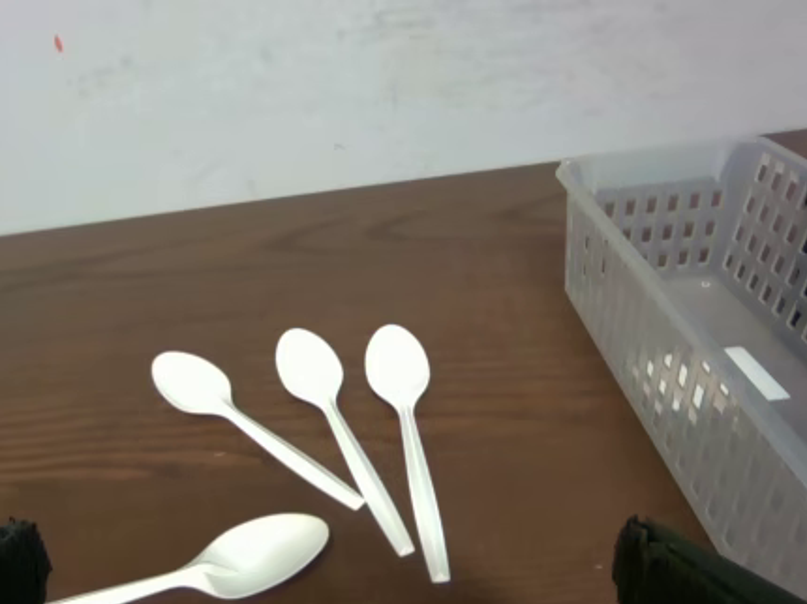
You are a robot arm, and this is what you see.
### Fingertips: closer than 10cm to the white spoon at x=192, y=383? Reply YES or NO.
NO

